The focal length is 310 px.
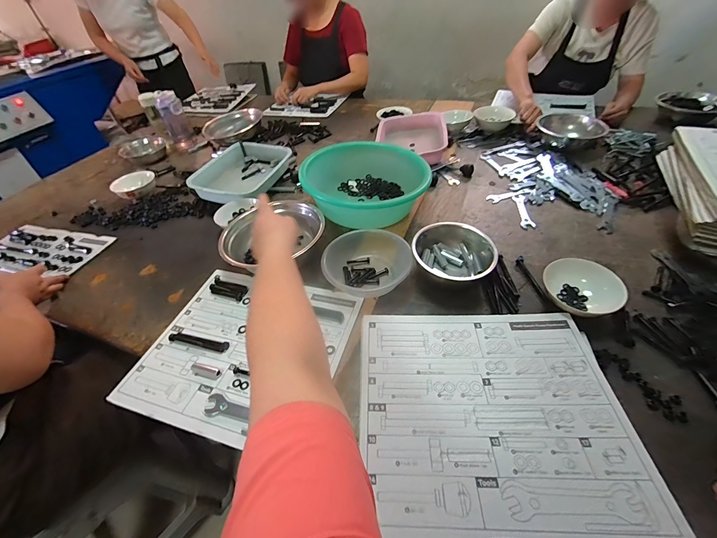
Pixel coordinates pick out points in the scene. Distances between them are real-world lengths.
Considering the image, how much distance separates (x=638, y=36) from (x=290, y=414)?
189.6cm

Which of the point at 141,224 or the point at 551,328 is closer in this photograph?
the point at 551,328

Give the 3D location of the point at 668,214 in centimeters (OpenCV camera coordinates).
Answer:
(79.7, -13.8, 80.9)

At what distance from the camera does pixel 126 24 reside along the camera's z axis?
1.88 m

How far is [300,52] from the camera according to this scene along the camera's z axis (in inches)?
72.30

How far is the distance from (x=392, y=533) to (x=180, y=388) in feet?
1.38

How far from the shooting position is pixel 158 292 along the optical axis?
0.76m

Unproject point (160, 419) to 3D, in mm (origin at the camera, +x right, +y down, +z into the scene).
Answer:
(-332, 252, 527)

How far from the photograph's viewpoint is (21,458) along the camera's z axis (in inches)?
22.36

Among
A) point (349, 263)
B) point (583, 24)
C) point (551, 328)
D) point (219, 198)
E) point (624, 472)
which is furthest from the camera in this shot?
point (583, 24)

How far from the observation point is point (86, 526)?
2.348ft

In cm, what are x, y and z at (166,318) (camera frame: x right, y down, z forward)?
(-42.9, 11.1, 70.3)

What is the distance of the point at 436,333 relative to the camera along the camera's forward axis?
0.58m

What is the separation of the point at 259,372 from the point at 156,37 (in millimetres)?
2608

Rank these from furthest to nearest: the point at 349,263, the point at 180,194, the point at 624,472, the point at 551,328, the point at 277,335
the point at 180,194
the point at 349,263
the point at 551,328
the point at 624,472
the point at 277,335

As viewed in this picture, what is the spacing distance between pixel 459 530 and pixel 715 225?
2.145ft

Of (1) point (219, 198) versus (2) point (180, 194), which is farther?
(2) point (180, 194)

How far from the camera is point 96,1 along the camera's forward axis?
6.024 feet

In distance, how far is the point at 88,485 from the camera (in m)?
0.67

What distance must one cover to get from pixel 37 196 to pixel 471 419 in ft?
5.64

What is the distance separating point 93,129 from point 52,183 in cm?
116.7

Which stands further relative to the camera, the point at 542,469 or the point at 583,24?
the point at 583,24

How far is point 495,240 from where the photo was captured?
0.80m
